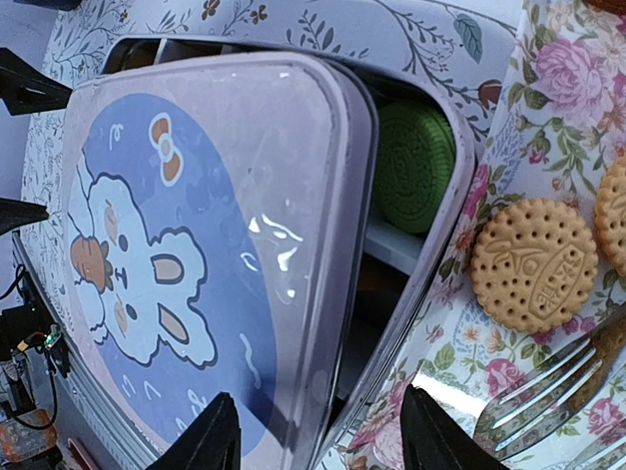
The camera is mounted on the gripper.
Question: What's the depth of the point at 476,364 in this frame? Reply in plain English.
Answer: About 121 mm.

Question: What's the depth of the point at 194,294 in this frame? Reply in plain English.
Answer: About 105 mm.

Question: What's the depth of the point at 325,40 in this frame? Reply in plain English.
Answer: About 142 mm.

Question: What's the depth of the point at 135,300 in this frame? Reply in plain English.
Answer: About 130 mm.

